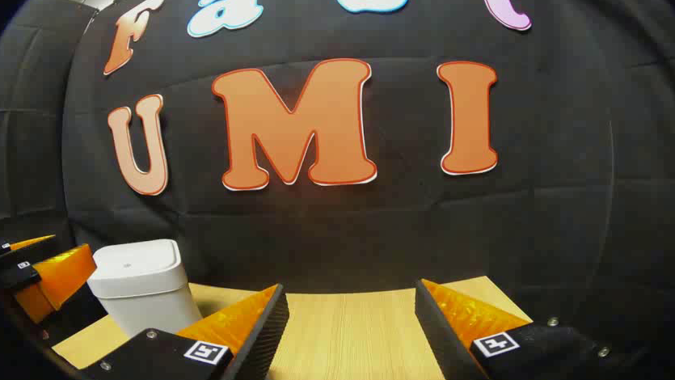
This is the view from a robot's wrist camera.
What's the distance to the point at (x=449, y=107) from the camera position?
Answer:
Close to 67.0 cm.
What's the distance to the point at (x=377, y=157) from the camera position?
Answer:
Close to 70.4 cm.
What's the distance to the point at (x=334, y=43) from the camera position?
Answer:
Close to 63.4 cm.
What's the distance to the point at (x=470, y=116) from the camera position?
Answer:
Close to 67.3 cm.
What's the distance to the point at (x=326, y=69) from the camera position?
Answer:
Close to 64.4 cm.
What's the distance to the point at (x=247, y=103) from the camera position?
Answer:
Close to 66.5 cm.
